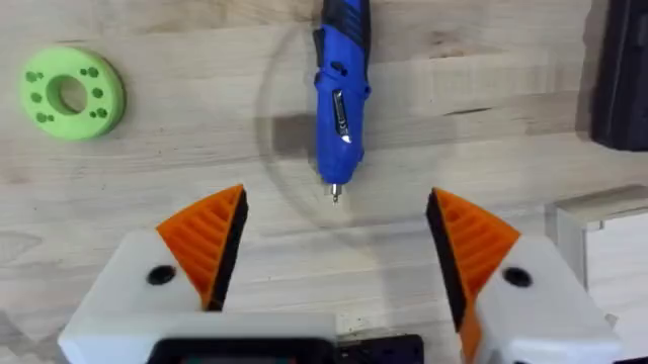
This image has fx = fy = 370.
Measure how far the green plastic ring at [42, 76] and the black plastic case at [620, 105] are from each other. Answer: Approximately 22.0 inches.
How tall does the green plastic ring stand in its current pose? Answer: Approximately 0.9 inches.
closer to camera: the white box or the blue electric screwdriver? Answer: The blue electric screwdriver.
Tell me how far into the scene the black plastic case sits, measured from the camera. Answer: Approximately 14.3 inches.
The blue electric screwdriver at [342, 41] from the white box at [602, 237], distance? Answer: Approximately 13.4 inches.
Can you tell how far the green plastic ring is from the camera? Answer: Approximately 13.8 inches.
